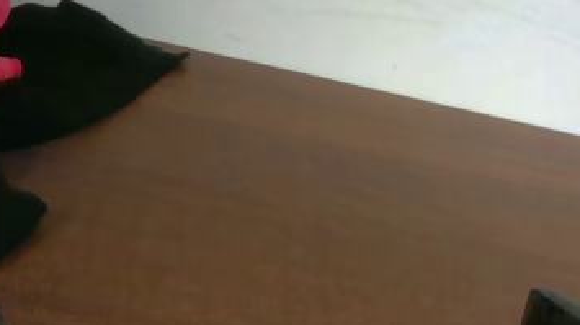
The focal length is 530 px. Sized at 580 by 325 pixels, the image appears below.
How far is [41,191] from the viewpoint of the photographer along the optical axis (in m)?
0.35

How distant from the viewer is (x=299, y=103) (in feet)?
1.81

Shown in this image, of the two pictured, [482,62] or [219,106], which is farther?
[482,62]

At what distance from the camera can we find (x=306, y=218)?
39.9cm

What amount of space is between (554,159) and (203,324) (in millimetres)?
457

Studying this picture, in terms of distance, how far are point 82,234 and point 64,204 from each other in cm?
3.1

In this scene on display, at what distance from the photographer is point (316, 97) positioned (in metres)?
0.58

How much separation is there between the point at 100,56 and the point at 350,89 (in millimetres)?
278

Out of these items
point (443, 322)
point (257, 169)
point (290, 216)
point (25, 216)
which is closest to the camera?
point (25, 216)

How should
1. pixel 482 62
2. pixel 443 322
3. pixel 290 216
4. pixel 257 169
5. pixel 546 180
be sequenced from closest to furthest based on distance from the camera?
pixel 443 322 < pixel 290 216 < pixel 257 169 < pixel 546 180 < pixel 482 62

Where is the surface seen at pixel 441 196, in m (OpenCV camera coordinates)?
(0.132, 0.029, 0.470)

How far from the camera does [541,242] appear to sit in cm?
44.7

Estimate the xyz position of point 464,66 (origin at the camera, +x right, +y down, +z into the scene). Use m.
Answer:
(0.202, -0.112, 0.618)

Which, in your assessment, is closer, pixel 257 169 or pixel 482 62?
pixel 257 169

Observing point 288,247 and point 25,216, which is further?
point 288,247

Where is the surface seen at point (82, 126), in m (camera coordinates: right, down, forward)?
(-0.168, -0.029, 0.420)

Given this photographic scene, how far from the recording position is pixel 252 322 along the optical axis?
1.005 feet

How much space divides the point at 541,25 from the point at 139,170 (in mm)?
466

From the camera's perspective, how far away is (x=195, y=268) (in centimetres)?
32.9

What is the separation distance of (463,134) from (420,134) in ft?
0.19

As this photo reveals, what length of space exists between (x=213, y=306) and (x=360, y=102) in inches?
13.51

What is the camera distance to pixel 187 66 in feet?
1.85

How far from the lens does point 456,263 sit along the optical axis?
1.303 feet
